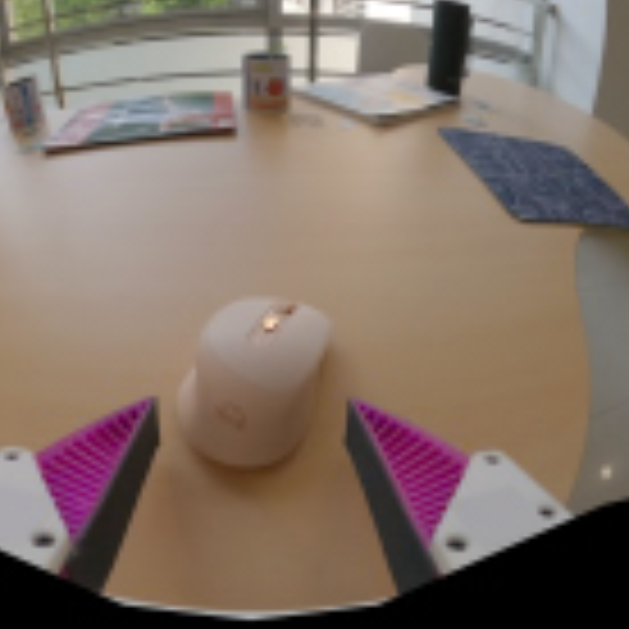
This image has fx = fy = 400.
- Range to point (211, 66)? I need it in centimeters.
- 160.3cm
- What's the depth to point (444, 407)? I need it in centimeters.
- 22.7cm
- I'm trying to figure out if point (412, 412) or point (166, 47) is closer to the camera. Which?
- point (412, 412)
